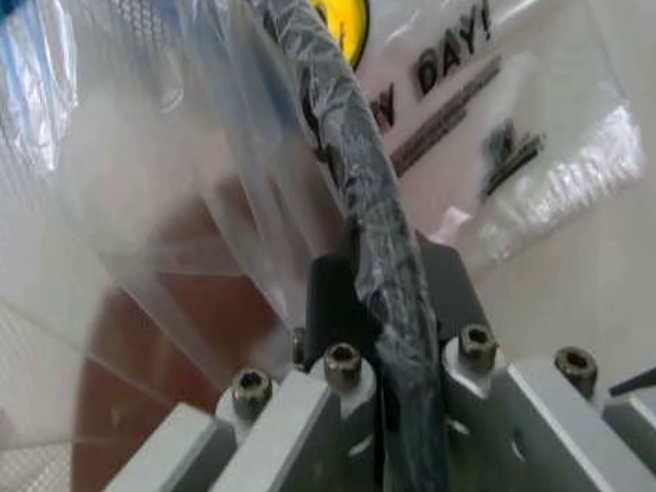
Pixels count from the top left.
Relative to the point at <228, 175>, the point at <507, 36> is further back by 124 mm.
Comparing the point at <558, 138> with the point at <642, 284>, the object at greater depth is the point at <642, 284>.
